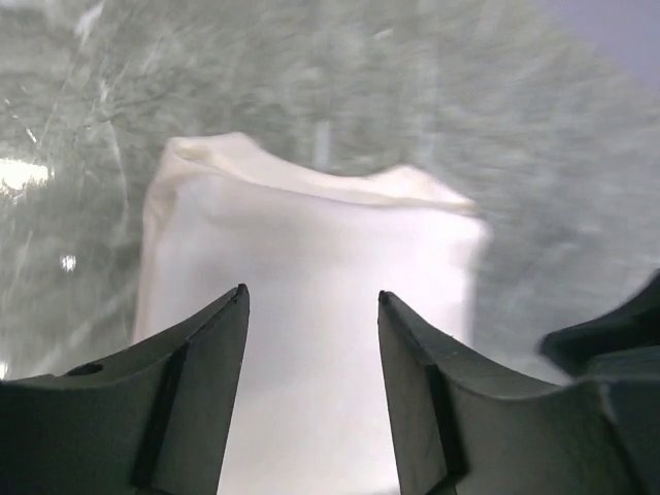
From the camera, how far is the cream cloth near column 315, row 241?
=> 25.8 cm or so.
